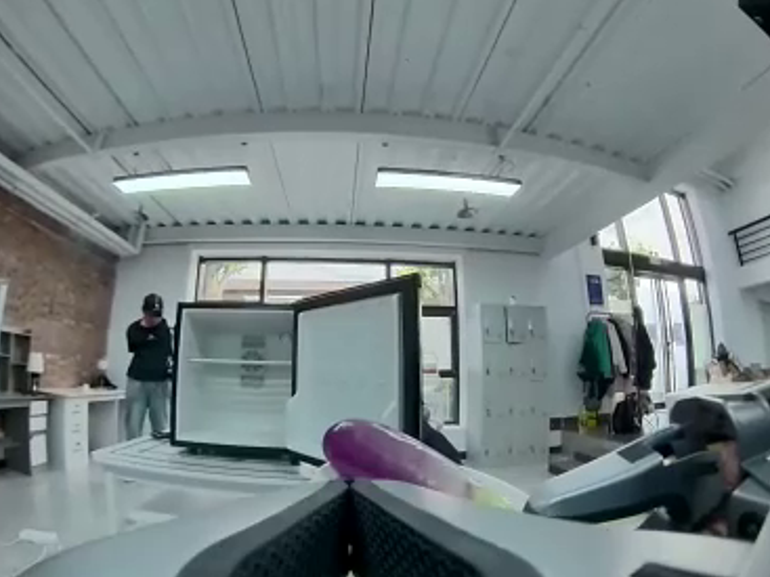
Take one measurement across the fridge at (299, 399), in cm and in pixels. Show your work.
Actual span: about 47.6 cm
Edges: (288, 305), (307, 461)
Span in the image = sqrt((307 - 288)^2 + (461 - 305)^2) = 157 px
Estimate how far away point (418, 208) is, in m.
3.503
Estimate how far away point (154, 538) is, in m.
0.065
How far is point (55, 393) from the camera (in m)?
2.337
